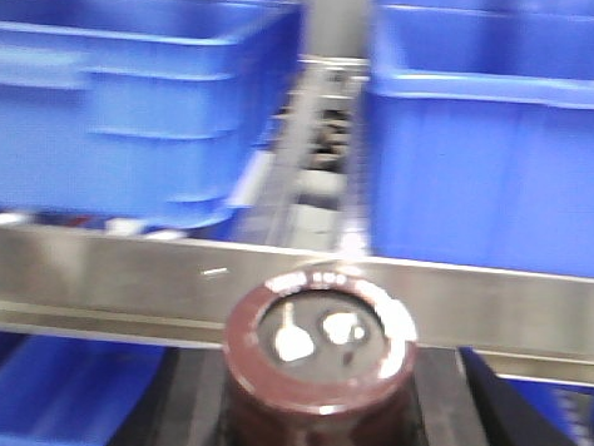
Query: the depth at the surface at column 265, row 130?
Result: 840 millimeters
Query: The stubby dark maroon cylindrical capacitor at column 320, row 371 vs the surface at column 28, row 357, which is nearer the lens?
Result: The stubby dark maroon cylindrical capacitor at column 320, row 371
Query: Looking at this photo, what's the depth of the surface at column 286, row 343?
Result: 96 millimeters
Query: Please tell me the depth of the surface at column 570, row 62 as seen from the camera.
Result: 805 millimeters
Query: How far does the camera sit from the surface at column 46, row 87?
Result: 477 millimeters
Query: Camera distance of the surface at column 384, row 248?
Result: 500 millimeters
